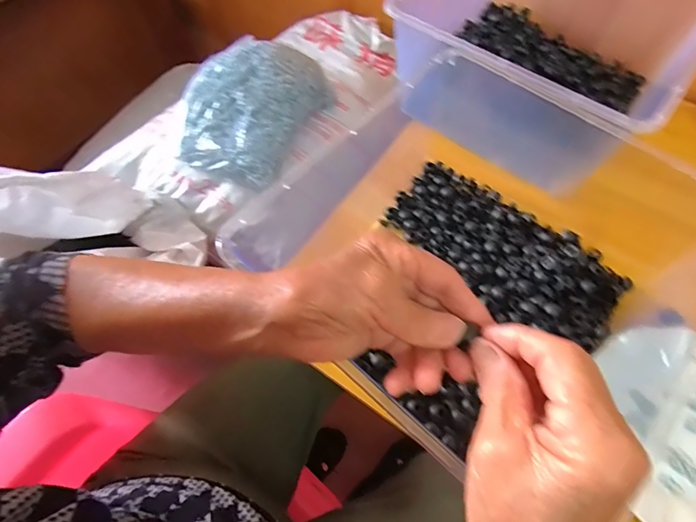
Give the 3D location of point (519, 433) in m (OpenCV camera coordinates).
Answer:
(0.074, 0.074, 0.172)

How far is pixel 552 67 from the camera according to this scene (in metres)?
0.539

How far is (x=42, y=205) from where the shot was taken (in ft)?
1.807

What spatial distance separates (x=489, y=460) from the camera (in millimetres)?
171

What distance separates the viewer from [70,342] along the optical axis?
256 millimetres

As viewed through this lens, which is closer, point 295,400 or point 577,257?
point 577,257

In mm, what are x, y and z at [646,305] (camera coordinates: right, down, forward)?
(287, 43, 383)

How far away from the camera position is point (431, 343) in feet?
0.719

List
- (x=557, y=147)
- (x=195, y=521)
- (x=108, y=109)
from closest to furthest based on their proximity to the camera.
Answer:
(x=195, y=521) → (x=557, y=147) → (x=108, y=109)

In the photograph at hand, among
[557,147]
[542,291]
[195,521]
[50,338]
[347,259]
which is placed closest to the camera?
[347,259]

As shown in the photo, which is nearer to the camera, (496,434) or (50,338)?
(496,434)

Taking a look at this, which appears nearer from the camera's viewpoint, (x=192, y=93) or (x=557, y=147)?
(x=557, y=147)

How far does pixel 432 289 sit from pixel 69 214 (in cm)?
56.2

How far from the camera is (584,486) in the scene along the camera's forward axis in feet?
0.484

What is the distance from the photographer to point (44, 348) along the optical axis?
258 millimetres

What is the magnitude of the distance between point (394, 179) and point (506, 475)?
1.187 feet

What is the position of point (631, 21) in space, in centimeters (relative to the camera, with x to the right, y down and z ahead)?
(37.8, -31.8, 53.1)

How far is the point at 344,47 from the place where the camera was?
733mm

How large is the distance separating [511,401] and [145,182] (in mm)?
587

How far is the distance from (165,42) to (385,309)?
1.104 meters

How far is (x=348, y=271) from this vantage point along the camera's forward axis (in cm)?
21.5

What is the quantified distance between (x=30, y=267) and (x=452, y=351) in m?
0.268

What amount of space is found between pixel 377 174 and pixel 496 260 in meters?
0.171
